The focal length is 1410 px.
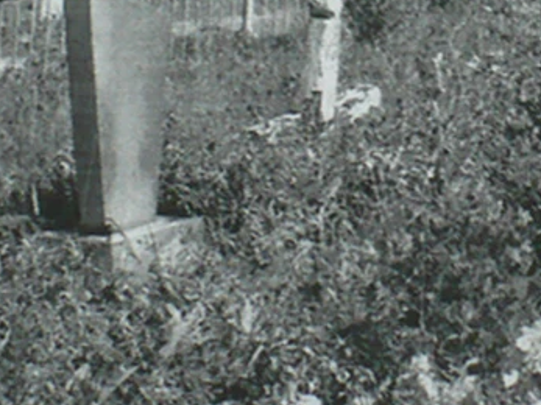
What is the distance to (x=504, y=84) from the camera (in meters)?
6.25

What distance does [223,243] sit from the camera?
6183mm

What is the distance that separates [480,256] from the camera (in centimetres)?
464

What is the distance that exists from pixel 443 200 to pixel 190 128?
3115mm

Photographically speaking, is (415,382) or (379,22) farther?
(379,22)

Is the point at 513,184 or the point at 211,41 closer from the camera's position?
the point at 513,184

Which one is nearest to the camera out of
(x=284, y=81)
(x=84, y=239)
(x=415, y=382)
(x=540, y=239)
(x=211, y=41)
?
(x=415, y=382)

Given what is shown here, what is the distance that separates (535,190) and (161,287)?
4.77 feet

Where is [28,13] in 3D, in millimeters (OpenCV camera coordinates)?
(-2381, -1884, 14287)

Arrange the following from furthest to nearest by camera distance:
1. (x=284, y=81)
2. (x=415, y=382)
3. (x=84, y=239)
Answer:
(x=284, y=81) → (x=84, y=239) → (x=415, y=382)

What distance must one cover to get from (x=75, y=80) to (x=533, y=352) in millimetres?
3972

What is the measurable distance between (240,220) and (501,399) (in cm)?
310

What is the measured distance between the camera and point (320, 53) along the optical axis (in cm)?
775

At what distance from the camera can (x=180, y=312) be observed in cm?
462

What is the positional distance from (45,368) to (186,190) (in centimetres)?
263

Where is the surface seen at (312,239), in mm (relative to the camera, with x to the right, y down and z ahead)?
(170, 146, 5726)

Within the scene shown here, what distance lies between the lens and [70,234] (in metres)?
6.40

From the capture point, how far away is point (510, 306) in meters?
4.40

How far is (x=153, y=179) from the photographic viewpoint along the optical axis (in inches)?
261

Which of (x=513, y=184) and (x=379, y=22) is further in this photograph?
(x=379, y=22)

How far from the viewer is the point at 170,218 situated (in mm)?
6731

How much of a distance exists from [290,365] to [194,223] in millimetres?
2464

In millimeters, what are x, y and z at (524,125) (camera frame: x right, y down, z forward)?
(1004, -302, 5539)
